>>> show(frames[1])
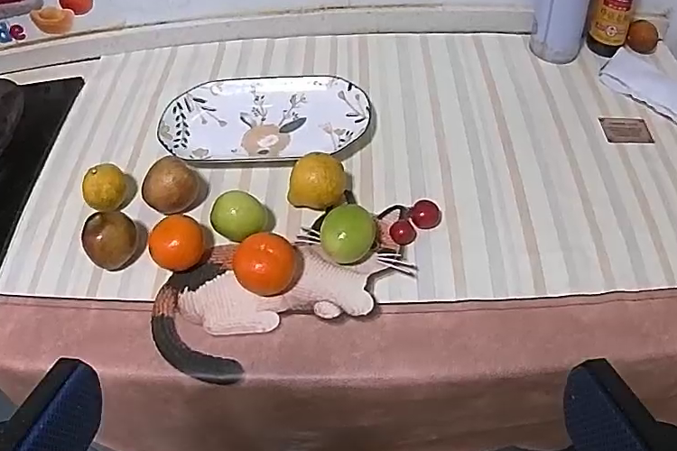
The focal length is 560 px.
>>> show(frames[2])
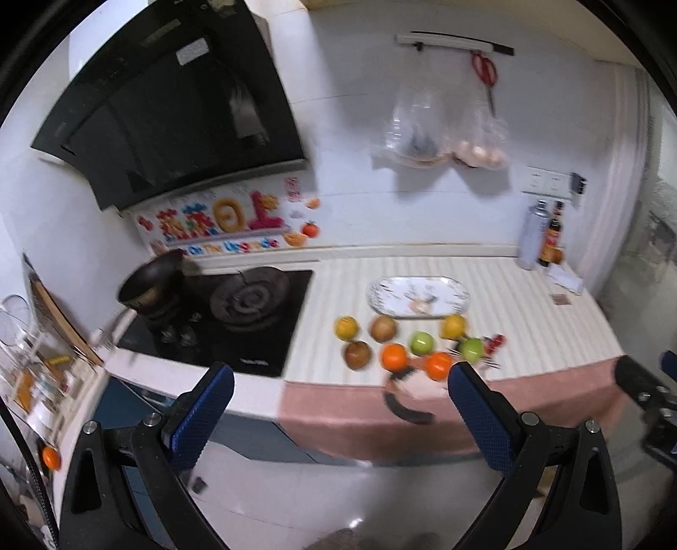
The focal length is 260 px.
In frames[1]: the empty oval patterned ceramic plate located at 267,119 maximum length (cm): 29
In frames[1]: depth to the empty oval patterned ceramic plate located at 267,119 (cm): 73
